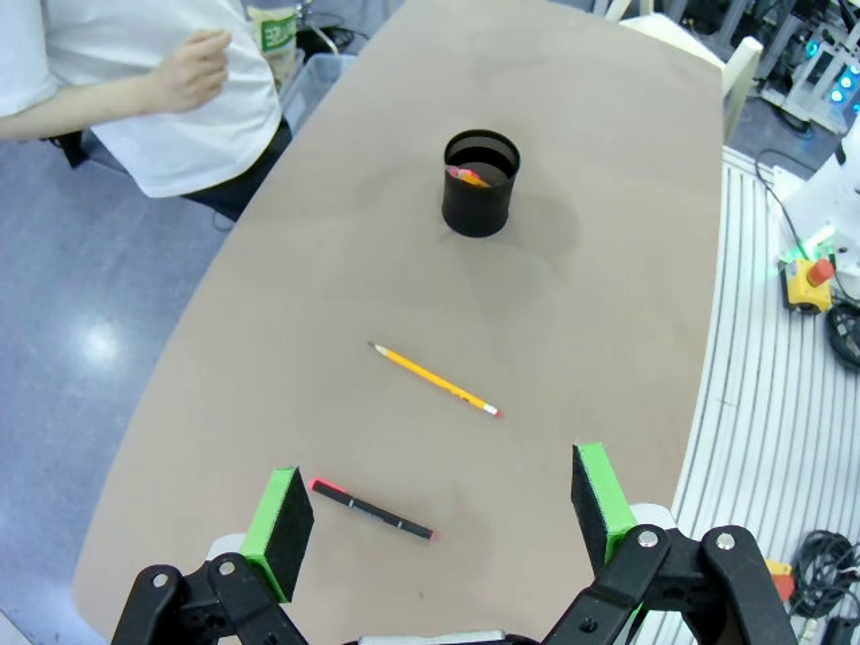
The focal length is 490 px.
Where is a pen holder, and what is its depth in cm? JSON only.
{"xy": [473, 208], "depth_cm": 52.4}
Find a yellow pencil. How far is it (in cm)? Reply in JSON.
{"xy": [386, 352], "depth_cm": 52.1}
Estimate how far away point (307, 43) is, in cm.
199.9
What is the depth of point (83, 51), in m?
0.41
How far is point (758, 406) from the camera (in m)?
0.63
